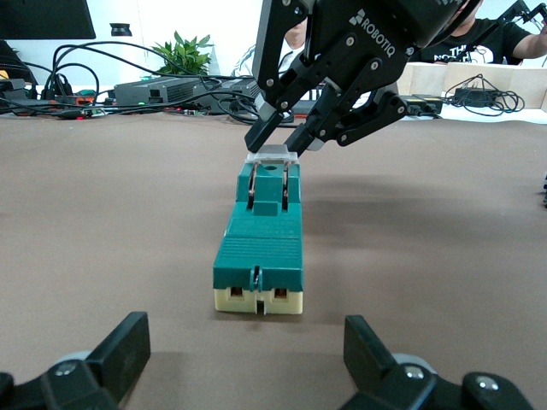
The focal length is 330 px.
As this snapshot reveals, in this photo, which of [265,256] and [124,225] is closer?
[265,256]

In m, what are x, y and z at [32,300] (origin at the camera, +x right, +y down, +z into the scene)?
(-0.131, 0.049, 0.177)

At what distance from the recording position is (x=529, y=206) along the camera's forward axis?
281 millimetres

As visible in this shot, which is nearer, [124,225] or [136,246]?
[136,246]

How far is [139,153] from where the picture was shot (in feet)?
1.406

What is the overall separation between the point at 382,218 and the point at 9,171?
0.398 metres

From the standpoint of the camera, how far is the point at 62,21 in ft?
2.466

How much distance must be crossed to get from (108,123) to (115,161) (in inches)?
10.04

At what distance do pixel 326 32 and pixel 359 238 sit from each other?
0.138 metres

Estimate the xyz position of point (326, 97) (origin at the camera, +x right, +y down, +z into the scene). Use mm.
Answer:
(37, -82, 244)

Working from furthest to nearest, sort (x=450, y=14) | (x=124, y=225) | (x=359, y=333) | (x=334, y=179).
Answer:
(x=334, y=179), (x=124, y=225), (x=450, y=14), (x=359, y=333)

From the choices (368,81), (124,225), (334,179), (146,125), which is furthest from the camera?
(146,125)

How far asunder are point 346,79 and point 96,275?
0.204 meters

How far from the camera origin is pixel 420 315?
0.545 ft

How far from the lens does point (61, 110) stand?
26.27 inches

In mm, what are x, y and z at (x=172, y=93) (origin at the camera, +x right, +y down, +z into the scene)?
(-226, -252, 719)

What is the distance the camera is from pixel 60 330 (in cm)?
15.7

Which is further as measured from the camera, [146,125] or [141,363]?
[146,125]

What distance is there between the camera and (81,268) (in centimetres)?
20.2

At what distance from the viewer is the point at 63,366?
0.337 feet

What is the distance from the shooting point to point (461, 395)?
0.095 m

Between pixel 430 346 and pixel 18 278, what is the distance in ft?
0.745

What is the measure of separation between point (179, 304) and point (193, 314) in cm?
1.2
